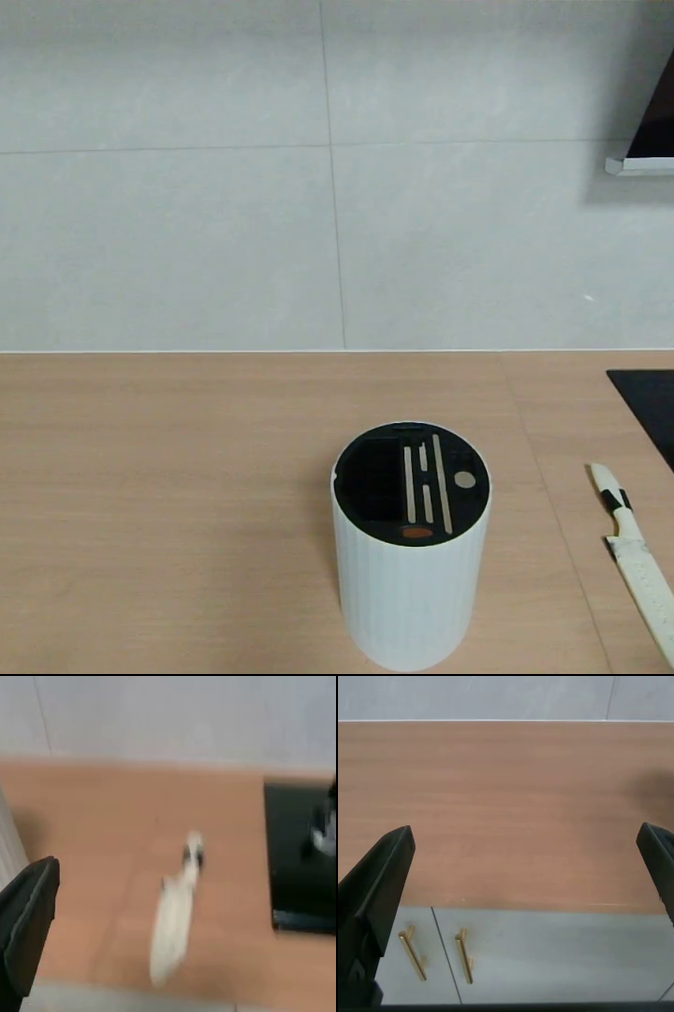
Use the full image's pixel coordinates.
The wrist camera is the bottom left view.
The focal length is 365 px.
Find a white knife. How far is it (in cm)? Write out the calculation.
Location: (175, 925)
Edge pixels: (157, 906), (191, 911)
Size in pixels = √((191 − 157)² + (911 − 906)²) = 34 px
Actual size ≈ 4.2 cm
Depth = focal length × actual size ÷ size in pixels = 365 × 4.2 ÷ 34 = 45.1 cm
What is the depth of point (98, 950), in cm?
40.7
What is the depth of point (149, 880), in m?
0.496
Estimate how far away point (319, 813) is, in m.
0.605
